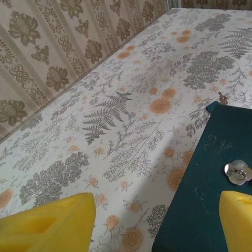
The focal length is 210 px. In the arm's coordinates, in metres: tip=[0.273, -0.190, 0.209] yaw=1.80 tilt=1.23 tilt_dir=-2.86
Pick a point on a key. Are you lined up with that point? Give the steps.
Key: pixel (223, 97)
Going straight down, the gripper lands at: (169, 246)
Offset right in the image ≈ 0.114 m
Offset up in the image ≈ 0.291 m
Image right, in the arm's axes = (cos(yaw), sin(yaw)) = (cos(1.80), sin(1.80)) = (-0.227, 0.974)
Image up, in the arm's axes = (-sin(yaw), cos(yaw)) = (-0.974, -0.227)
Move = offset right × image right + offset up × image up = 0.114 × (-0.227, 0.974) + 0.291 × (-0.974, -0.227) = (-0.309, 0.045) m
Target = tip + move = (0.273, -0.190) + (-0.309, 0.045) = (-0.036, -0.145) m
Distance to move = √((-0.309)² + 0.045²) = 0.312 m
Lined up (within 0.02 m)? 0.312 ≥ 0.02, so no
